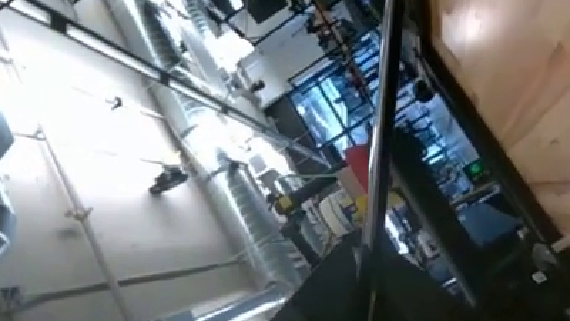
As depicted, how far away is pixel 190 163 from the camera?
16.479ft

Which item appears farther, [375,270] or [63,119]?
[63,119]

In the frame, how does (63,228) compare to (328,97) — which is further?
(328,97)

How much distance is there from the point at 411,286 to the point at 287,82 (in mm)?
5210

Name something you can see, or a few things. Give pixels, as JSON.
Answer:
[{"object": "thin metal utensil", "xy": [382, 124]}]

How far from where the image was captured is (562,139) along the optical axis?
0.36 meters

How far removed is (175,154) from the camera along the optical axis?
495.1cm

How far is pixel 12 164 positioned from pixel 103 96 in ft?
4.70

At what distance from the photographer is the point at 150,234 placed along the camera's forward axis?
3.94 meters

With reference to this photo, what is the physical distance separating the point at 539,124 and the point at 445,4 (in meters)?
0.16

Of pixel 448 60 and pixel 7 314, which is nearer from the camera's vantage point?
pixel 448 60

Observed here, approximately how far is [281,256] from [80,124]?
2.29 m

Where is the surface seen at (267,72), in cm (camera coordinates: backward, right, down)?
(-527.7, -18.8, -98.4)

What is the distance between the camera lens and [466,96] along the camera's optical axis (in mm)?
607

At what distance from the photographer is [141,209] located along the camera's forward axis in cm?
401.4

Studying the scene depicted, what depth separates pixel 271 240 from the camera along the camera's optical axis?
16.092 feet

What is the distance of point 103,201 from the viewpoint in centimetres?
367.7

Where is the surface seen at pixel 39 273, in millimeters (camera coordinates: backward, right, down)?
(-2881, -1491, 689)
